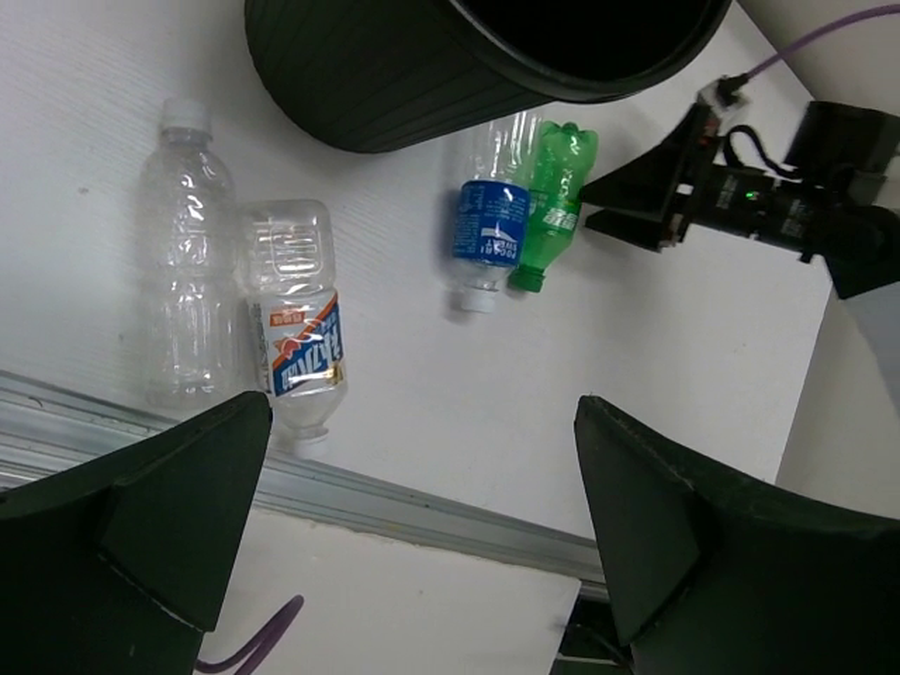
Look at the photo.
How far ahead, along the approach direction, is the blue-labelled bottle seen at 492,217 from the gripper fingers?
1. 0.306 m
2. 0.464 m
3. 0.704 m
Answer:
1
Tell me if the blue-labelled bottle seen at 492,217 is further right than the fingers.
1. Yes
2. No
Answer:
1
